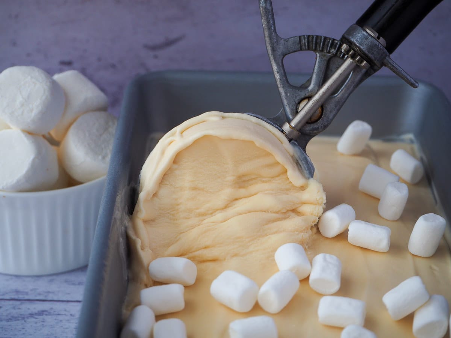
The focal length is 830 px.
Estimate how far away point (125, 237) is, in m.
0.29
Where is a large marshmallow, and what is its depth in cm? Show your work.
Location: (88, 146)
Endpoints: (76, 178), (102, 111)
Size in pixels = √((102 − 76)² + (178 − 111)²) = 72 px
Actual size ≈ 2.9 cm
Depth = focal length × actual size / size in pixels = 830 × 2.9 / 72 = 33.4 cm
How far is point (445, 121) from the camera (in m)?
0.34
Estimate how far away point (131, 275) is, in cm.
29.3
